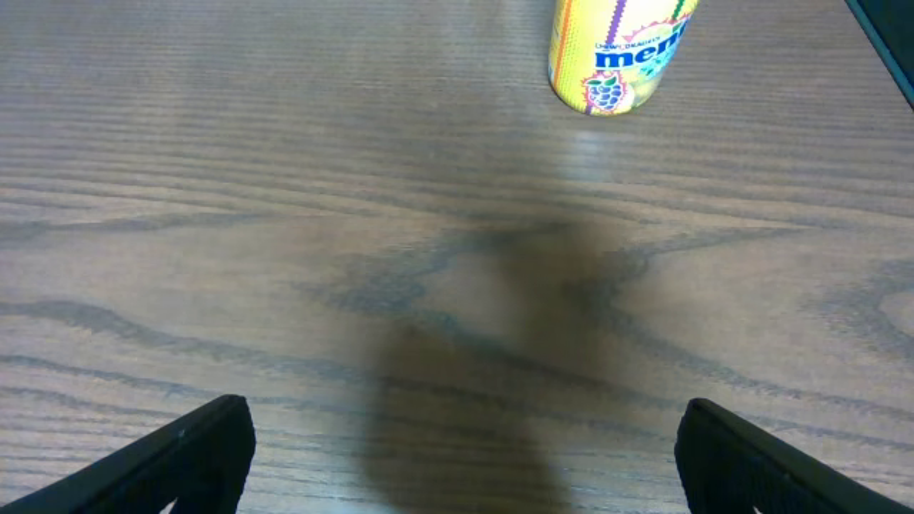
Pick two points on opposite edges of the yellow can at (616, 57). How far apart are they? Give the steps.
Actual size ≈ 5.4 cm
Edge pixels: (550, 57), (671, 57)
Apparent size = 671 − 550 = 121 px
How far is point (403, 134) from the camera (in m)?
0.236
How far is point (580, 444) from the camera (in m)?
0.182
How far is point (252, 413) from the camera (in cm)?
19.3
